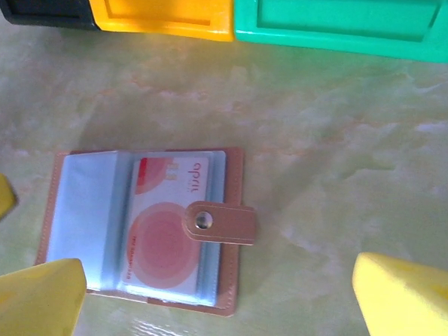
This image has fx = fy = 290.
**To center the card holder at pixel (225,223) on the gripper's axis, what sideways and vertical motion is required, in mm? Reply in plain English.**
In the gripper's frame, pointing the fingers straight at the card holder at pixel (225,223) calls for a shift of 5 millimeters to the right and 30 millimeters down.

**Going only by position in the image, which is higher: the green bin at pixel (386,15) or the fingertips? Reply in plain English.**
The green bin at pixel (386,15) is higher in the image.

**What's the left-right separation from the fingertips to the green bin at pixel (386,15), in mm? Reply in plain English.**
Relative to the jaws, the side-to-side position of the green bin at pixel (386,15) is 88 millimeters to the right.

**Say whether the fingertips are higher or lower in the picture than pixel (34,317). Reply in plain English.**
The fingertips are higher in the picture.

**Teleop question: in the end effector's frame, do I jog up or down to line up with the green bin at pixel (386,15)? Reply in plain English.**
To aim directly at the green bin at pixel (386,15), the end effector must shift, in its own frame, up.

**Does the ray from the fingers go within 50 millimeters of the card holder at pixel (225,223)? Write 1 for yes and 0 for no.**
1

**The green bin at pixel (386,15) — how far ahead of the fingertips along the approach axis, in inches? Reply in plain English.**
Moving straight along its axis, the tool tip reaches the level of the green bin at pixel (386,15) after 3.9 inches.

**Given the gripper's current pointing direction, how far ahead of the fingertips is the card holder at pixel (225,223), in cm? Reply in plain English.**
Depth-wise, along the approach, the card holder at pixel (225,223) lies in front of the fingers by 6.3 centimeters.

